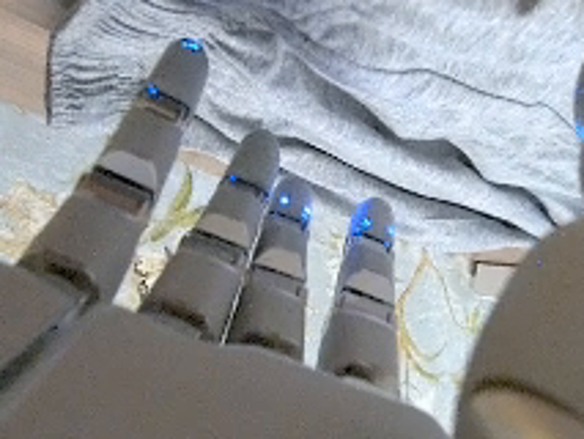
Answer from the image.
<question>How far does the surface at [75, 168] lie from the point of view of this shot? Use centimeters.</question>
<answer>about 54.4 centimeters</answer>
<question>Check whether the distance from the camera to the surface at [83, 75] is below 57 centimeters. Answer yes or no.</question>
<answer>yes</answer>
<question>How far back from the lens is the surface at [409, 168]? Use centimeters.</question>
<answer>about 30.9 centimeters</answer>
